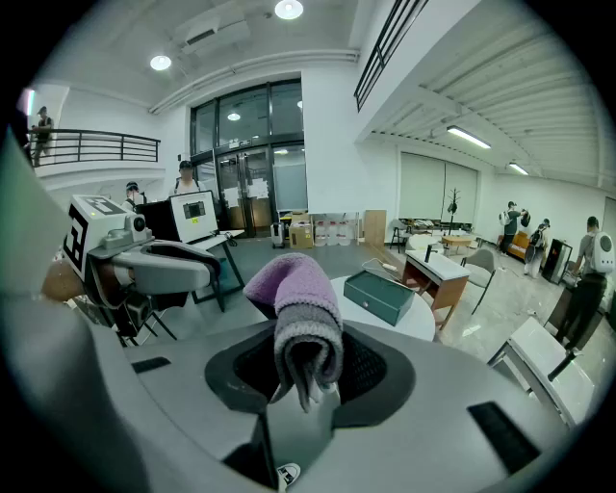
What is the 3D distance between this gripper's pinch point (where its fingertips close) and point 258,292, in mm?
43

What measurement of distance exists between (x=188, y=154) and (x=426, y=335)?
5.869 metres

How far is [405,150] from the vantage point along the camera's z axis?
2.977 meters

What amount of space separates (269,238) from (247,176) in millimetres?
1809

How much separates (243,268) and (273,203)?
2.086 meters

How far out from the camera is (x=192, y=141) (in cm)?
315.3

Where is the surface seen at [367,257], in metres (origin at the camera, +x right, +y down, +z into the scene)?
(1.026, 0.166, 2.502)

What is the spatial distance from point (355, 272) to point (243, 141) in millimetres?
4202

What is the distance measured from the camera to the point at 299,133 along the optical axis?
3129 millimetres

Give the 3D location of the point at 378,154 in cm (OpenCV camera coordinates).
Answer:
(171.0, -232.6, 305.6)

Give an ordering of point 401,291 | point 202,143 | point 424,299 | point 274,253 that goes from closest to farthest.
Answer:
point 401,291 < point 424,299 < point 274,253 < point 202,143

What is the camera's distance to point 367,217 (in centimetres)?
347.9

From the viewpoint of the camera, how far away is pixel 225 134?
10.507 ft

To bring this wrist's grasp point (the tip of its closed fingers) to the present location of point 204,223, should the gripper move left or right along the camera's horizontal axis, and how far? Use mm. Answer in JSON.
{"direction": "left", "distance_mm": 1040}

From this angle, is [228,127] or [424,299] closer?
[424,299]

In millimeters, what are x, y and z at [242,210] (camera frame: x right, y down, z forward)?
(-1921, -1078, 3860)

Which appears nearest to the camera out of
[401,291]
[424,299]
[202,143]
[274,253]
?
[401,291]

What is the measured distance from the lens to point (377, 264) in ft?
7.325

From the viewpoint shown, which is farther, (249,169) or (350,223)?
(249,169)

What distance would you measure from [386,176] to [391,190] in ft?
1.202

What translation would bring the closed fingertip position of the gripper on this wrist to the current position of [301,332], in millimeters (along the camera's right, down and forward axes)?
(3, -11, -39)

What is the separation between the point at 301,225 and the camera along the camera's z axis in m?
3.004

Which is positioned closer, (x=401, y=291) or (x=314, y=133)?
(x=401, y=291)

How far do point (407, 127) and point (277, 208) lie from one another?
12.081 ft

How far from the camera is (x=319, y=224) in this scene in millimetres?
3183

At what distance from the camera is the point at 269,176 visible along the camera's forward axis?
11.593 feet

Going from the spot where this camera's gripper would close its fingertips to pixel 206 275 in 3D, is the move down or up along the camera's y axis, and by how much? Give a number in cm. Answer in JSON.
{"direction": "up", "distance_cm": 2.6}
